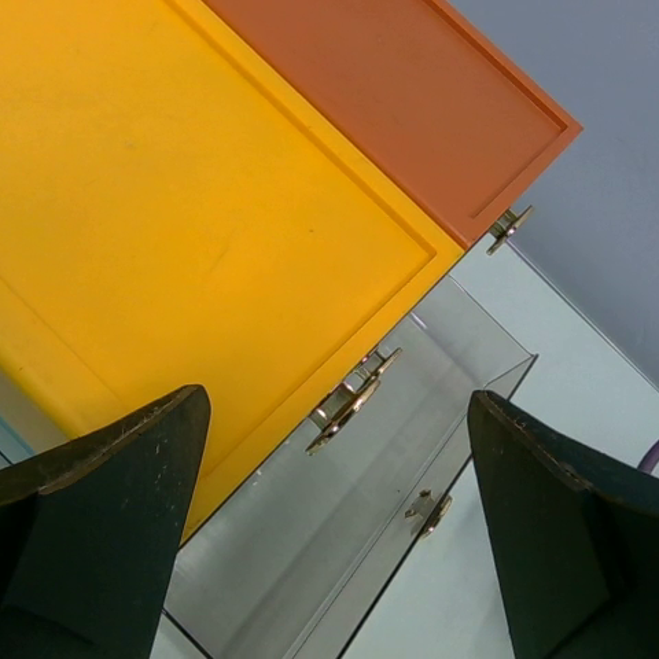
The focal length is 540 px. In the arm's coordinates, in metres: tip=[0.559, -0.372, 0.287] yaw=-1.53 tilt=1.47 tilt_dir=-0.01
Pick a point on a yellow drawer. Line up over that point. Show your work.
Yellow drawer: at (150, 223)
Spot straight below the gripper: (307, 428)
Gap right in the picture ≈ -0.059 m
Gap up in the picture ≈ 0.064 m
Picture right, in the arm's axes = (cos(yaw), sin(yaw)) = (cos(-1.53), sin(-1.53)) = (0.041, -0.999)
Picture up, in the arm's axes = (-sin(yaw), cos(yaw)) = (0.999, 0.041)
Move = gap right * picture right + gap up * picture up = -0.059 * (0.041, -0.999) + 0.064 * (0.999, 0.041) = (0.062, 0.062) m
New position = tip + move = (0.559, -0.372) + (0.062, 0.062) = (0.621, -0.310) m
Distance to move = sqrt(0.062^2 + 0.062^2) = 0.088 m
Lined up before the move (within 0.02 m)? 0.088 >= 0.02, so no
